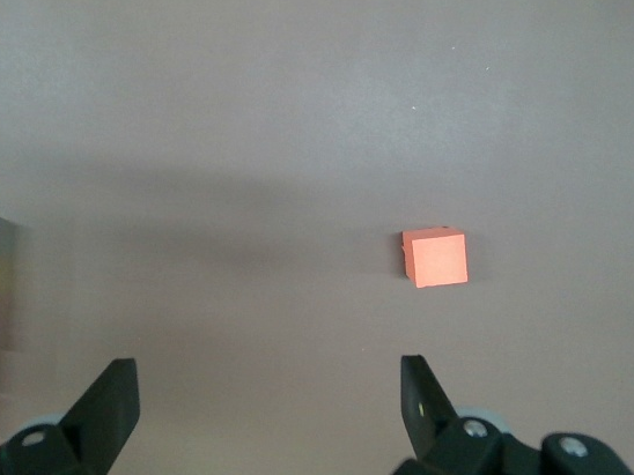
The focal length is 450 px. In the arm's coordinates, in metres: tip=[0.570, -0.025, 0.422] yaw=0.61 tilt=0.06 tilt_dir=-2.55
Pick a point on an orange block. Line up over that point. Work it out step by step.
Orange block: at (434, 250)
Spot straight below the gripper: (309, 208)
Error right in the image ≈ 0.147 m
Error up in the image ≈ -0.042 m
Image right, in the arm's axes = (cos(yaw), sin(yaw)) = (cos(0.61), sin(0.61)) = (0.820, 0.573)
Image up, in the arm's axes = (-sin(yaw), cos(yaw)) = (-0.573, 0.820)
Move = error right × image right + error up × image up = 0.147 × (0.820, 0.573) + (-0.042) × (-0.573, 0.820) = (0.145, 0.050) m
Goal = tip + move = (0.570, -0.025) + (0.145, 0.050) = (0.715, 0.025) m
Length of the move = √(0.145² + 0.050²) = 0.153 m
Lined up to begin with (within 0.02 m)? 0.153 ≥ 0.02, so no
